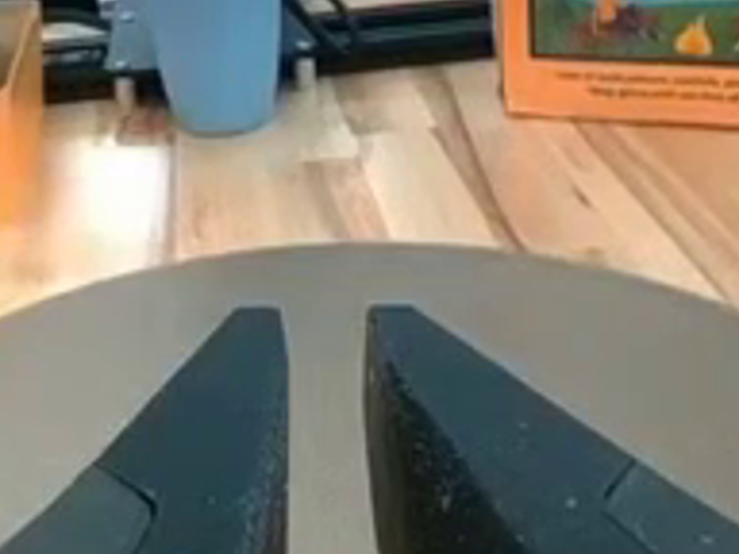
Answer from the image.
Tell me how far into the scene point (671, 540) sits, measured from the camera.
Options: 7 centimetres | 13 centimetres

7 centimetres

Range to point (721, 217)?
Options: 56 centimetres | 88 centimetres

56 centimetres

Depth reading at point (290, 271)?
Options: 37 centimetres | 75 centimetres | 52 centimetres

52 centimetres

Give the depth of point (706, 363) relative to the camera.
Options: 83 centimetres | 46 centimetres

46 centimetres

